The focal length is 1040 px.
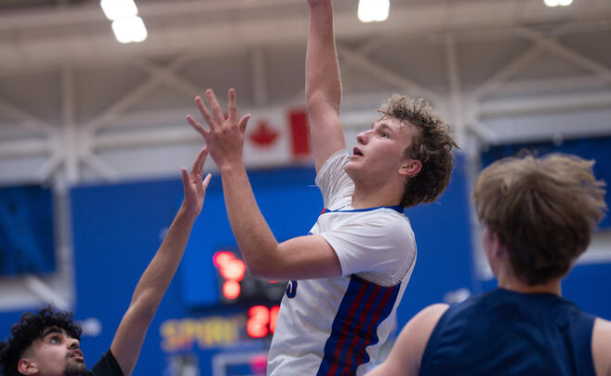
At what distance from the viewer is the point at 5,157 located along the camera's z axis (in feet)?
56.7

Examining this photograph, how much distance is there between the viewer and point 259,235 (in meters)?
2.88

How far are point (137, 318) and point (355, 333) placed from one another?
36.1 inches

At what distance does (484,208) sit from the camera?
89.7 inches

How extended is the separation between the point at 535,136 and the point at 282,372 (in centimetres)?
1452

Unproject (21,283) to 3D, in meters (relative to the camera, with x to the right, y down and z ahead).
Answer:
(-4.63, 1.56, 16.82)

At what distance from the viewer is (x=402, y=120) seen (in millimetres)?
3407

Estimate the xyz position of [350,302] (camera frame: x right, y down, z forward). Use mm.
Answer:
(138, 355, 3261)

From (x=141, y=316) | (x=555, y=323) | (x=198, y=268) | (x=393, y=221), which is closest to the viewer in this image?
(x=555, y=323)

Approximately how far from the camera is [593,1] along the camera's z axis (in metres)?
16.4

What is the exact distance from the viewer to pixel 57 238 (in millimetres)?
16982

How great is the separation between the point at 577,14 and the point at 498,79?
5.22ft

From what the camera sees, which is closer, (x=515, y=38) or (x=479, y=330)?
(x=479, y=330)

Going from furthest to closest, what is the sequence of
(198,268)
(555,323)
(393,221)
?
(198,268) → (393,221) → (555,323)

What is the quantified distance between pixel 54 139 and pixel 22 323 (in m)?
13.9

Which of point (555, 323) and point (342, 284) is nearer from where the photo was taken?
point (555, 323)

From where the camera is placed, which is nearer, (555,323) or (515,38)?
(555,323)

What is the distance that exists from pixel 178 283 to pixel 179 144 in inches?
96.9

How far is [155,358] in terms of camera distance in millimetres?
16133

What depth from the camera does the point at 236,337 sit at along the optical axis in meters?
16.1

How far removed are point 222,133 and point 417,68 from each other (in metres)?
14.6

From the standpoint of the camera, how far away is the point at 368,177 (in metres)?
3.35

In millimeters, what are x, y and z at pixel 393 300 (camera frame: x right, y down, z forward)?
(280, 357, 3347)
